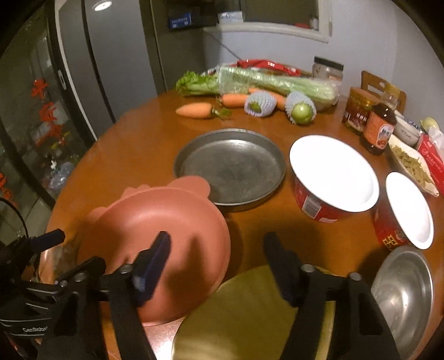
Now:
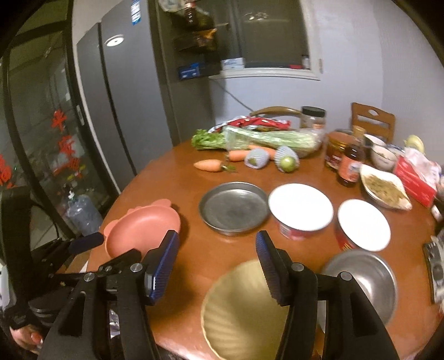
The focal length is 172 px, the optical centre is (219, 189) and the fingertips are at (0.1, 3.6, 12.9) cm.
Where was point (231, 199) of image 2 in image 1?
[225, 153]
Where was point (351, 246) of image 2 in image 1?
[398, 241]
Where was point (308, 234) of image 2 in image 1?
[343, 217]
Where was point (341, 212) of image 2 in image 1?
[389, 189]
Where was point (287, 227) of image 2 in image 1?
[319, 202]
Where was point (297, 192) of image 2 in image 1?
[329, 149]
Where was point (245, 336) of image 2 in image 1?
out of view
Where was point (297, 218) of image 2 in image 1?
[332, 189]
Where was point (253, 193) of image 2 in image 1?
[257, 147]
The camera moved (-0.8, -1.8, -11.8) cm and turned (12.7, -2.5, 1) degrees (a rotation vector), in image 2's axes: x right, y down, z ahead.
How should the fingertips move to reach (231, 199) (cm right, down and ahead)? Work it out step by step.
Match in image 1: (225, 153)
Lens distortion: small
Without the rotation = (225, 153) rotated by (-12.7, 2.5, -1) degrees = (232, 191)
Shift in y = 191 - 199 = -8 px, too small to triangulate
Estimated depth: about 36.3 cm
Right of the camera: about 2.7 cm
Down from the camera: about 2.1 cm
Offset = (right, down, depth) - fingertips = (2.7, 2.1, 36.3) - (0.1, 3.6, 12.9) = (2.6, -1.5, 23.4) cm
Between the fingers? no
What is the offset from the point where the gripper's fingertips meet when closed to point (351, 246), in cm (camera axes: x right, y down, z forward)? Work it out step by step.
Match in image 1: (398, 241)
Lens distortion: too large to triangulate
Estimated depth: about 19.5 cm
Right of the camera: about 20.5 cm
Down from the camera: about 8.9 cm
Offset = (right, down, depth) - fingertips = (20.5, 8.9, 19.5) - (0.1, 3.6, 12.9) = (20.4, 5.3, 6.6) cm
Between the fingers? no
